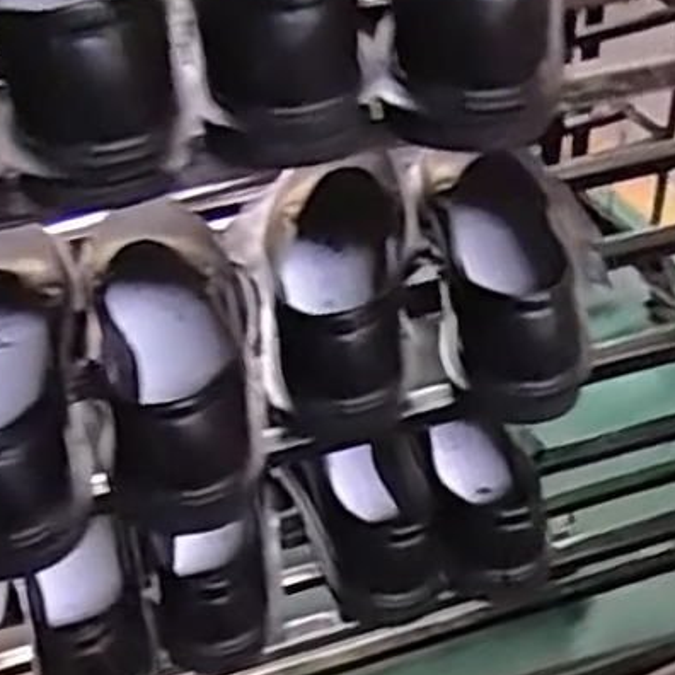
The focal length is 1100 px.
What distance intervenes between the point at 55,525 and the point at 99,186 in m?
0.215

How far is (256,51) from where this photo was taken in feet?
1.669

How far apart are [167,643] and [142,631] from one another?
4.7 cm

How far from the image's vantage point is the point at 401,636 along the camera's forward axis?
44.06 inches

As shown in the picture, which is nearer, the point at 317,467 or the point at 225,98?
the point at 225,98

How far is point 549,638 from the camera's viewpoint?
1475 mm

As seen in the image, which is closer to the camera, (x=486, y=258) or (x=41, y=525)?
(x=41, y=525)

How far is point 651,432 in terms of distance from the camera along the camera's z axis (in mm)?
1024

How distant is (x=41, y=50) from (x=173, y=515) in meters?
0.272

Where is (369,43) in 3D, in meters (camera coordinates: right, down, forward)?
(0.016, -0.150, 0.558)

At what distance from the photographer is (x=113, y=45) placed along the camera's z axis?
48.0 cm

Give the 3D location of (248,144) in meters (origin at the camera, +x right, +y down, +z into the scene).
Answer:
(-0.042, -0.091, 0.515)

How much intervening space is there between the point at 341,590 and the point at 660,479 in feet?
1.804

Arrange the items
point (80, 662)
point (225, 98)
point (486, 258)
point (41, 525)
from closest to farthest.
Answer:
point (225, 98) < point (41, 525) < point (80, 662) < point (486, 258)

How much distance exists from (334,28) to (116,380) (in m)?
0.250

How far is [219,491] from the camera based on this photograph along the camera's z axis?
63.1 cm

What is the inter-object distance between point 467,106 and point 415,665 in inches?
42.58

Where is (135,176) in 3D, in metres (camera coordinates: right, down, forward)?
(-0.091, -0.073, 0.495)

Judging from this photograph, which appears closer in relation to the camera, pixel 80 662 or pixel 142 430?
pixel 142 430

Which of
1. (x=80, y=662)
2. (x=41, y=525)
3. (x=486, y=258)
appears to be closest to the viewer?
(x=41, y=525)

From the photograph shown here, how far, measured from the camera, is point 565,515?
4.082 feet

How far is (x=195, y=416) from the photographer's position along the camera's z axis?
60.6 cm

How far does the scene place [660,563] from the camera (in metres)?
1.165
